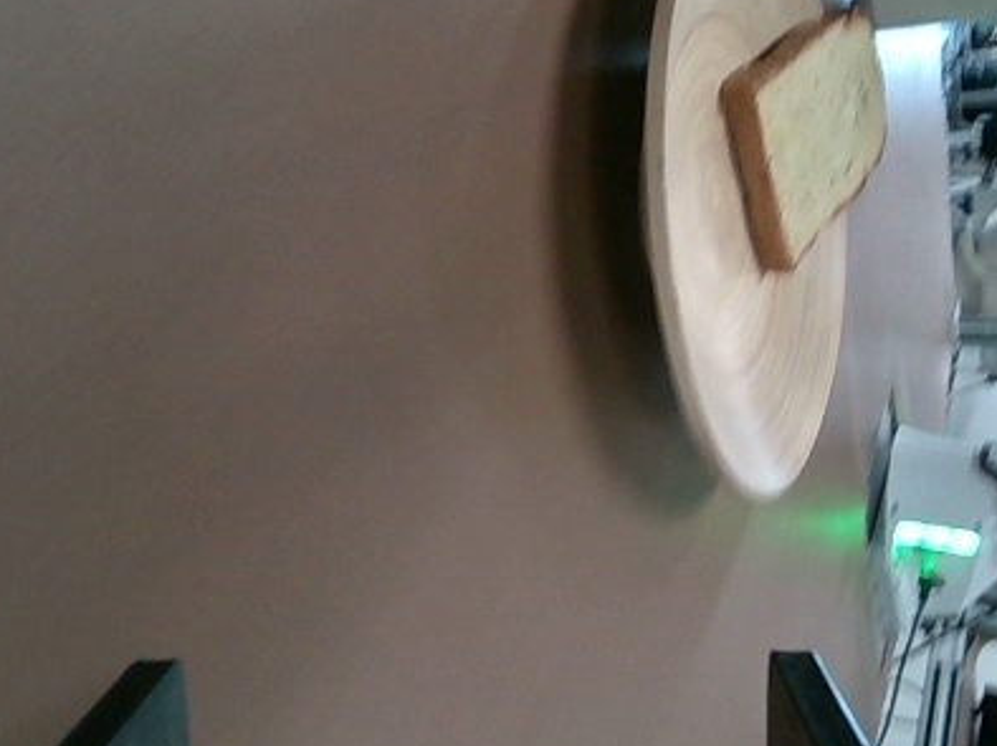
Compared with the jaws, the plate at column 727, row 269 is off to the right.
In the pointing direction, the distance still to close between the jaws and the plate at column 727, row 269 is 339 mm.
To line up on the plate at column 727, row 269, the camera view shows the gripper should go up.
